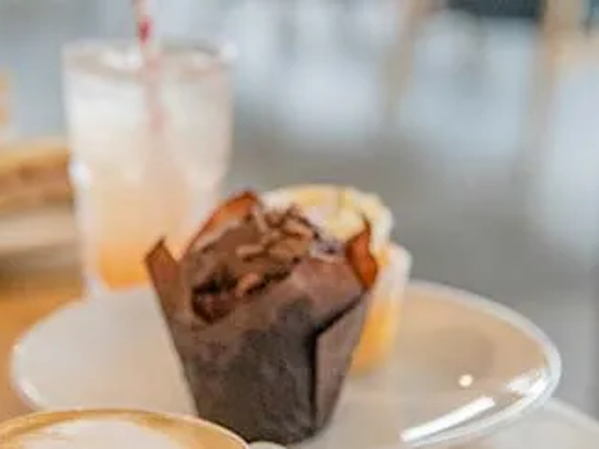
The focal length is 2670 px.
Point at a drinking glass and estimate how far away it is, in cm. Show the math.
Pixel: (144, 148)
Edge pixels: (118, 287), (164, 43)
Span in the image = √((164 − 118)² + (287 − 43)²) = 248 px
Real span ≈ 12.1 cm
Depth = focal length × real span ÷ span in the image = 2670 × 12.1 ÷ 248 = 130.3 cm
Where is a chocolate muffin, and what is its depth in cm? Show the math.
Pixel: (265, 317)
Edge pixels: (248, 192), (280, 442)
Span in the image = √((280 − 248)² + (442 − 192)²) = 252 px
Real span ≈ 10.1 cm
Depth = focal length × real span ÷ span in the image = 2670 × 10.1 ÷ 252 = 107.0 cm
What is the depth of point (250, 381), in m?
1.07
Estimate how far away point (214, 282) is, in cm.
107.6
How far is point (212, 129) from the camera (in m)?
1.31
